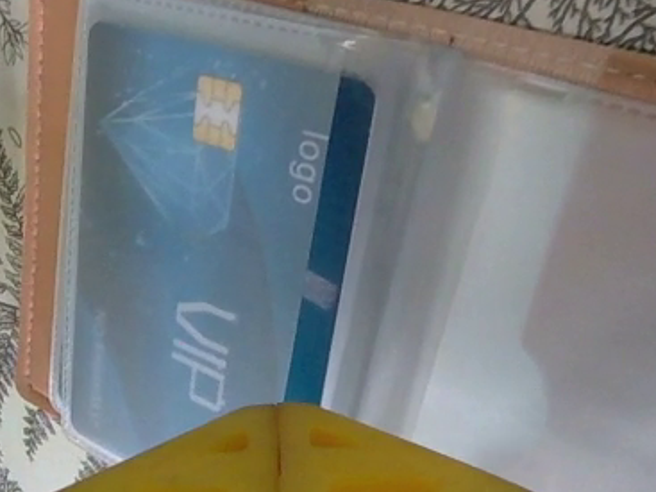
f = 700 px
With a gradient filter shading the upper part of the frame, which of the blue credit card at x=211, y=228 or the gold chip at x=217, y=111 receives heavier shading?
the gold chip
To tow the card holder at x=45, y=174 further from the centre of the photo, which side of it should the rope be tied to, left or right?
left
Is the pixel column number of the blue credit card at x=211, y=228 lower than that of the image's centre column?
yes
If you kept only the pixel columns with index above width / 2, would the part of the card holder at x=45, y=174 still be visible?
no
